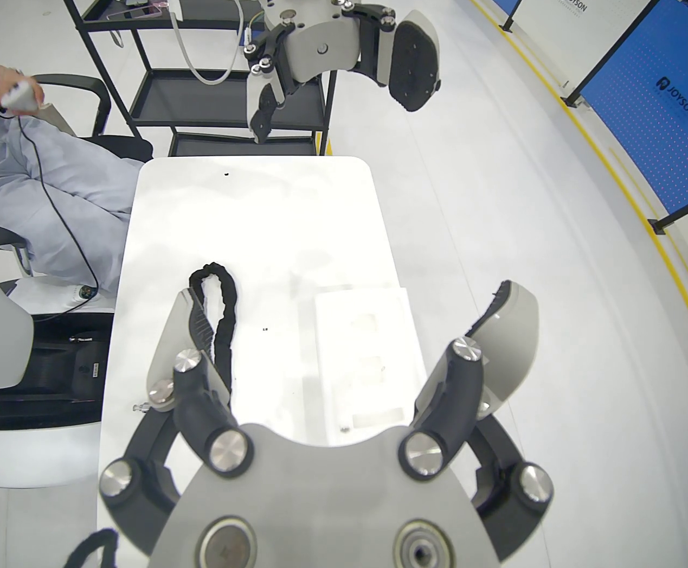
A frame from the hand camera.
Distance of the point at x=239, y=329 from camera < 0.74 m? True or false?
true
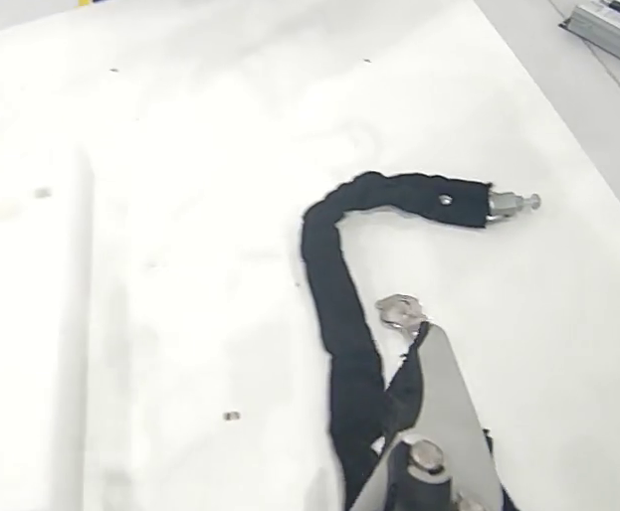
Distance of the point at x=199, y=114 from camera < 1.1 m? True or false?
true
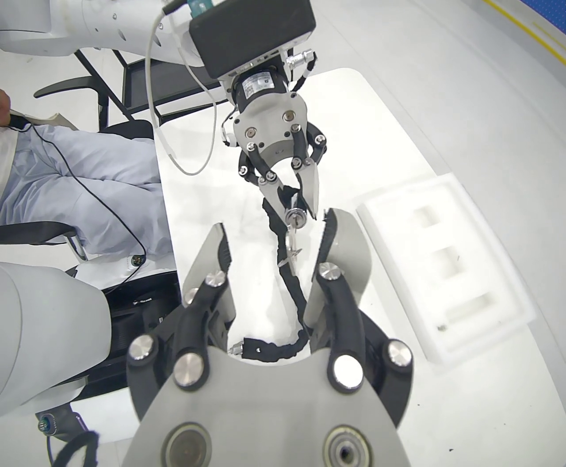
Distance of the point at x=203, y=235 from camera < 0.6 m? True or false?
true
